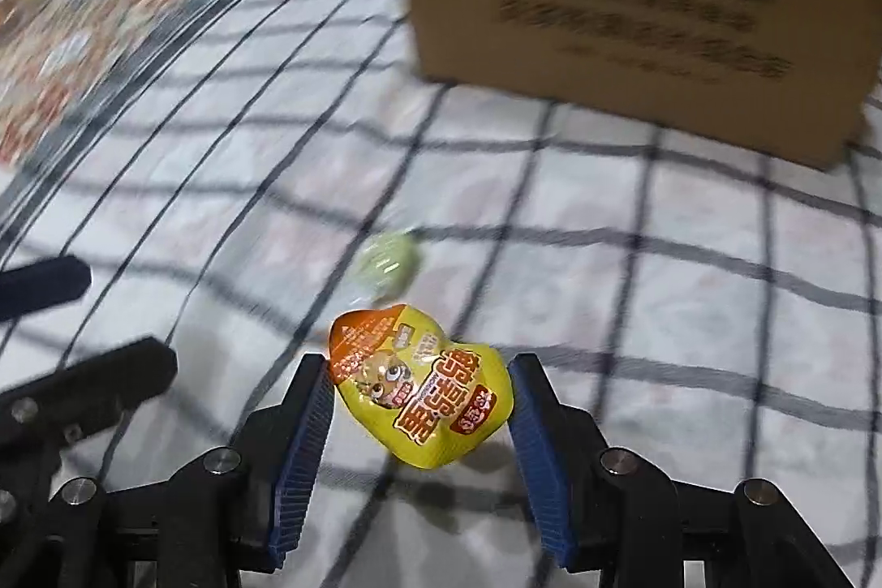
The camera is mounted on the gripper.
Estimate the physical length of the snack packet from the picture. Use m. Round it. 0.05 m
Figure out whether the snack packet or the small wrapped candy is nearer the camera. the snack packet
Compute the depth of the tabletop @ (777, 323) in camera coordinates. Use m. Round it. 0.16 m
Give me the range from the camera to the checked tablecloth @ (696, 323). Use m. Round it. 0.17 m
